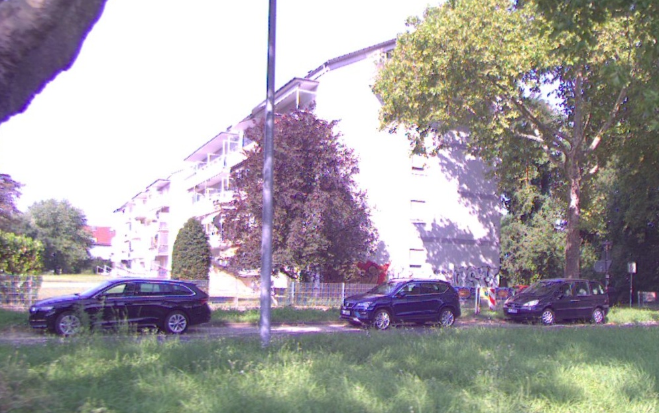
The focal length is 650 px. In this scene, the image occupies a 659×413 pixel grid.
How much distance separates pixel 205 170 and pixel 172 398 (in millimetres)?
50434

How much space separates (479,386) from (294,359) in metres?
2.55

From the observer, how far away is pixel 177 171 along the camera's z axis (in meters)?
77.9

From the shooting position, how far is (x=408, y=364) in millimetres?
8044

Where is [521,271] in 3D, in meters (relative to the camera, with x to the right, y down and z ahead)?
(17.94, 5.81, 59.58)

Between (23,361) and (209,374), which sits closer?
(209,374)

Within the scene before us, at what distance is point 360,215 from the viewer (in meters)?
36.9

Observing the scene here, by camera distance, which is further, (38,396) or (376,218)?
(376,218)

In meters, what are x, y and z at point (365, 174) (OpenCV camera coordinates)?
(2.11, -1.73, 37.23)

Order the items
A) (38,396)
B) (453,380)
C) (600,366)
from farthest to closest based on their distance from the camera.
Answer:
(600,366), (453,380), (38,396)

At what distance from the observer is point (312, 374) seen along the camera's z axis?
7.35 meters

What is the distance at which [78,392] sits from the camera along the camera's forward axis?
19.4 ft

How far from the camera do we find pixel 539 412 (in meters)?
5.67

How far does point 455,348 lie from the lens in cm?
899

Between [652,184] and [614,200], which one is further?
[614,200]

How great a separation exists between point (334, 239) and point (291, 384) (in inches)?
964

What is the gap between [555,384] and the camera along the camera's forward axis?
6348 mm

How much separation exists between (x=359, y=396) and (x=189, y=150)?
58.0 m

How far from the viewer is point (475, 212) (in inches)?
1584

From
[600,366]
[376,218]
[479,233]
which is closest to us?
[600,366]

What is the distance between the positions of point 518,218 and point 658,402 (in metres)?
55.9

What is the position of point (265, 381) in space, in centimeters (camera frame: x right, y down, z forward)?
(-66, 174, 667)

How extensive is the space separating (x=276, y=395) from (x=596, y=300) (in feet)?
76.0
